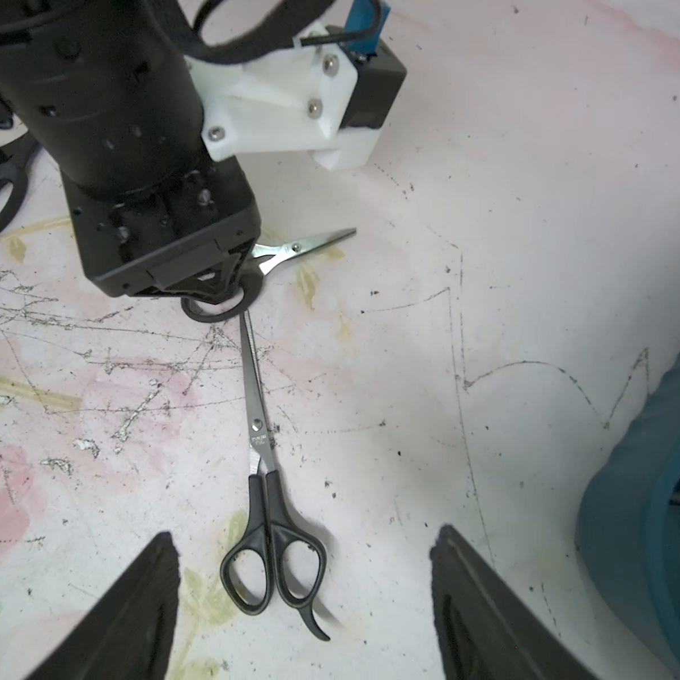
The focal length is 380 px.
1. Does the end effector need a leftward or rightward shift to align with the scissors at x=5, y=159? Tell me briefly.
Hmm, left.
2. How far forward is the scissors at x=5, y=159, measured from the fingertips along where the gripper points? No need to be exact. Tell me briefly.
About 10 inches.
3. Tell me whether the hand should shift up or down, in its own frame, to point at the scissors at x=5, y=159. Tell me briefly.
Shift up.
